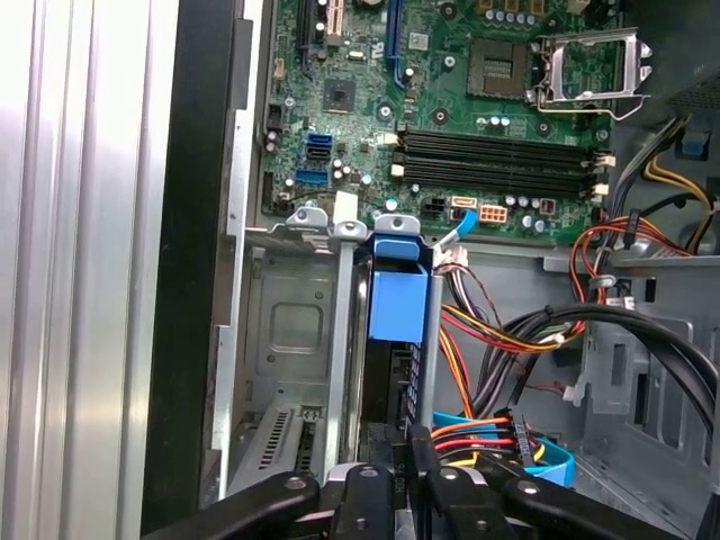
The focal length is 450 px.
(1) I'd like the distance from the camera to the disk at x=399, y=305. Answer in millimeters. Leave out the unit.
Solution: 175
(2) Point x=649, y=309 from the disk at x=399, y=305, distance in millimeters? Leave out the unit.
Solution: 195
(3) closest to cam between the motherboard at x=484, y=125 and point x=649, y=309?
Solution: point x=649, y=309
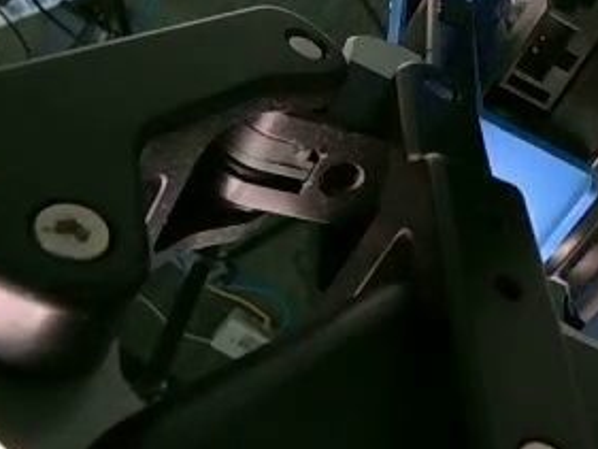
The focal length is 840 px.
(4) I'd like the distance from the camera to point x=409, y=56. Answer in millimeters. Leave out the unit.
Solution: 125
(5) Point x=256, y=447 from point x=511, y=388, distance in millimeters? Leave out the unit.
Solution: 22
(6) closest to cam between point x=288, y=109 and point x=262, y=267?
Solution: point x=288, y=109
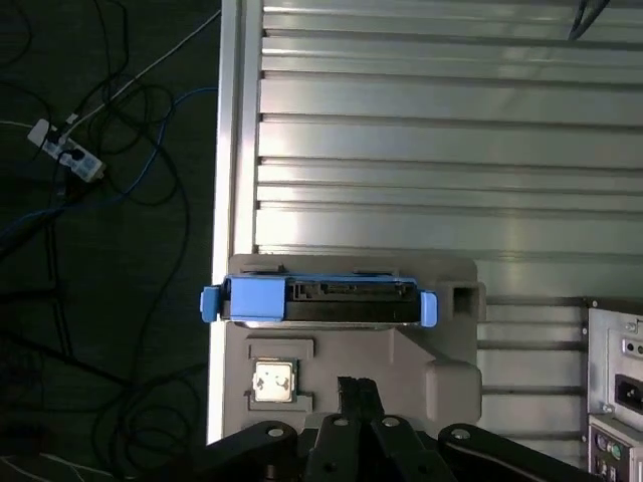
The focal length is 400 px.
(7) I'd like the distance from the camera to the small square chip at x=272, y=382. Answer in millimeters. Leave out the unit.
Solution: 324
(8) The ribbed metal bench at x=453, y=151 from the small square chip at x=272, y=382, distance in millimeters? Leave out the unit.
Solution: 253
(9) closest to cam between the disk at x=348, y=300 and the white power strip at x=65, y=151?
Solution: disk
